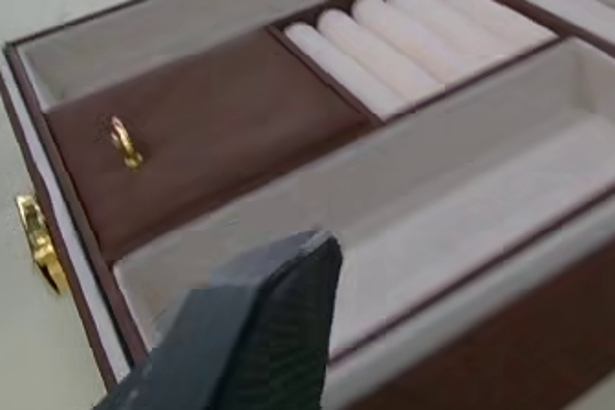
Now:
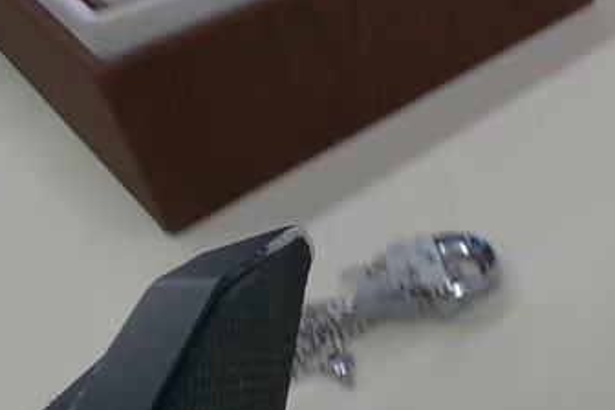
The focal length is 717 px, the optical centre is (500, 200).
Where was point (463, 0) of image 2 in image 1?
[608, 325]
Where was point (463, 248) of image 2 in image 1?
out of view
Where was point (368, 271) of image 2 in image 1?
out of view
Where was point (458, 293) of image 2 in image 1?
out of view
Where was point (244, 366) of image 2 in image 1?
on the gripper
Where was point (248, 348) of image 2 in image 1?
on the gripper
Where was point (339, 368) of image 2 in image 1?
out of view
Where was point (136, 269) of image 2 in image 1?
out of view
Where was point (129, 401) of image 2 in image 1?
on the gripper
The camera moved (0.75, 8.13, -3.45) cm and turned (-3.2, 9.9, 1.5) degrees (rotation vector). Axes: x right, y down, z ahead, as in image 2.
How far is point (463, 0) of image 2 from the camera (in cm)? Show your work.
Same point in image 1: (608, 325)
Lens distortion: small
Corrected for the turn = (608, 325) rotated by (3.2, -9.9, -1.5) degrees = (486, 282)
Shift in y = 282 - 0 = 282 px
Pixels from centre = 282 - 200 = 82 px
Depth = (focal length * move down - pixels from centre * move ahead) / shift = (717 * 8.13 - 82 * (-3.45)) / 282 = (5829.21 - (-282.9)) / 282 = 6112.11 / 282 = 21.7 cm
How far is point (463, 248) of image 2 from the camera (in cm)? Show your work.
Same point in image 1: out of view, so can't triangulate
Depth: about 16.7 cm
